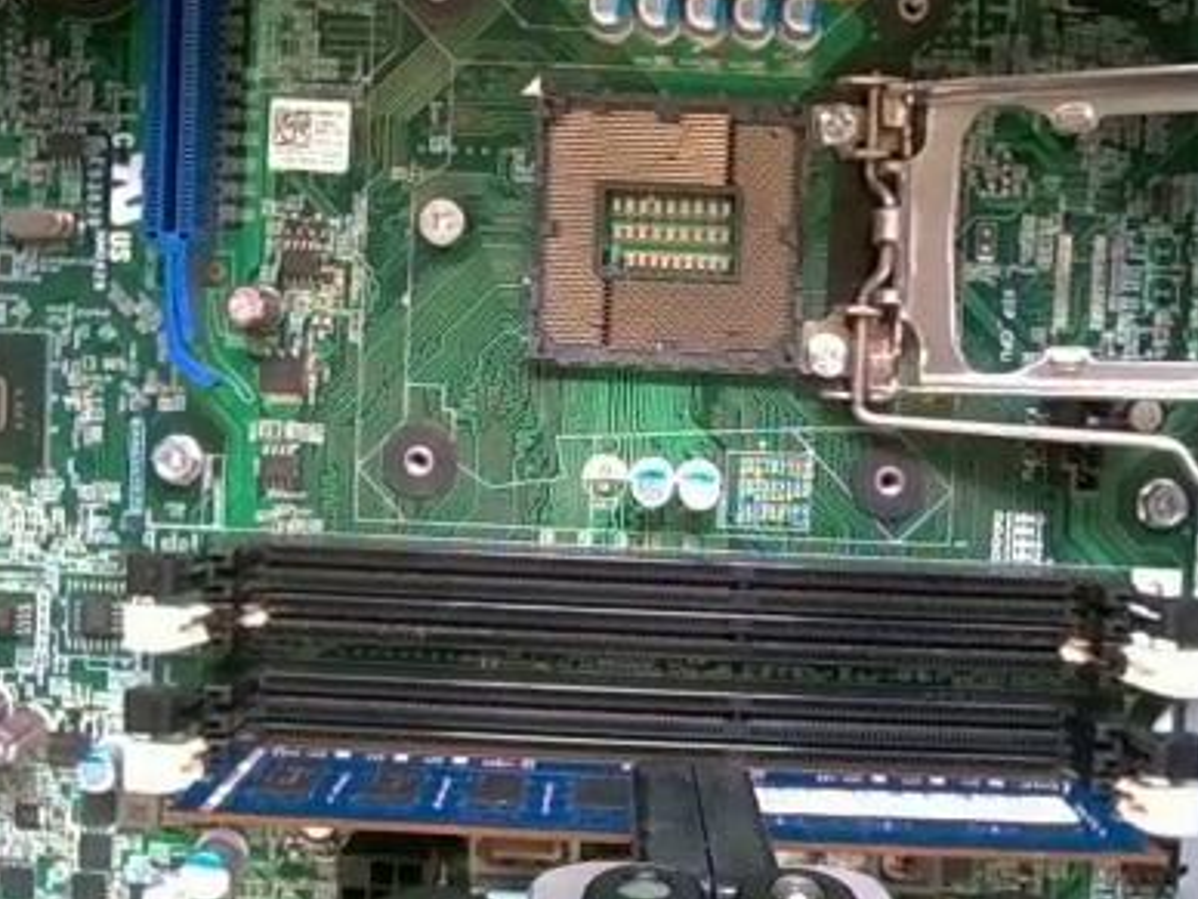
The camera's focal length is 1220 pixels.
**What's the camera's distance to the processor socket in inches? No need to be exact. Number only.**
8

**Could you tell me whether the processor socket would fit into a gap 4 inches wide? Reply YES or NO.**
YES.

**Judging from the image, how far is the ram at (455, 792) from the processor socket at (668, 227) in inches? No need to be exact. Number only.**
4

